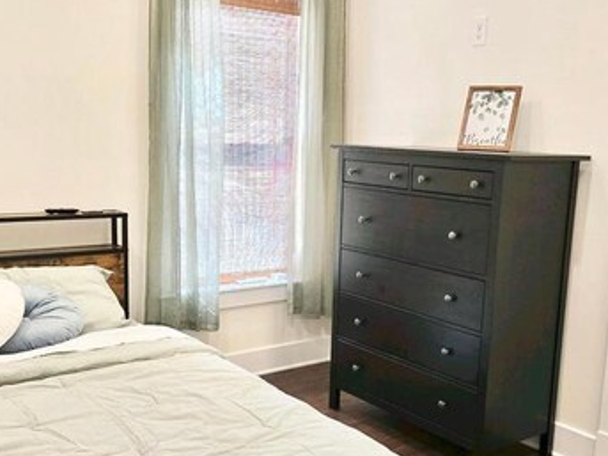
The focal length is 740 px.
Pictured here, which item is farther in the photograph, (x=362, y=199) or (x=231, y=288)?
(x=231, y=288)

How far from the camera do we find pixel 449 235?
2.95 m

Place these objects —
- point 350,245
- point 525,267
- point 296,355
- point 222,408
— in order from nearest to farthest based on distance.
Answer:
point 222,408 < point 525,267 < point 350,245 < point 296,355

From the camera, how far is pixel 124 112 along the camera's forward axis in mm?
3567

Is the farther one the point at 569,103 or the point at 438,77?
the point at 438,77

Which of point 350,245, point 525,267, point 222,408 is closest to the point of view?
point 222,408

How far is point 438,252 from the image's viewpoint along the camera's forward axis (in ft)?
9.89

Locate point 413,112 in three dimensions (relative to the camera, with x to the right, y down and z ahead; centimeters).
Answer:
(58, -60, 387)

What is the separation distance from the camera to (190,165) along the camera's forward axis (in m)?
3.64

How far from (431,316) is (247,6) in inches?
75.5

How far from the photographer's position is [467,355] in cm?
291

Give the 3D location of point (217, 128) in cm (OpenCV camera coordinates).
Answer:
(-42, -48, 371)

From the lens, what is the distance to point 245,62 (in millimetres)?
3935

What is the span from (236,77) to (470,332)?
1.86m

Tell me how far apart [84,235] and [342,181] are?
3.97ft

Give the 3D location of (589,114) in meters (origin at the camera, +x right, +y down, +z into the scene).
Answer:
(1.17, -0.46, 2.98)

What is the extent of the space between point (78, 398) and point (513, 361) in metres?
1.67

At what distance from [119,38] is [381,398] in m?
2.04

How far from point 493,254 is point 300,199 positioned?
1.57 m

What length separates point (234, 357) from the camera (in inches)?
160

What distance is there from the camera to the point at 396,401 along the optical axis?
3.27m

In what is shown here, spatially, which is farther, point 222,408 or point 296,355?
point 296,355

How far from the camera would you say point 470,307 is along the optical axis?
2887mm
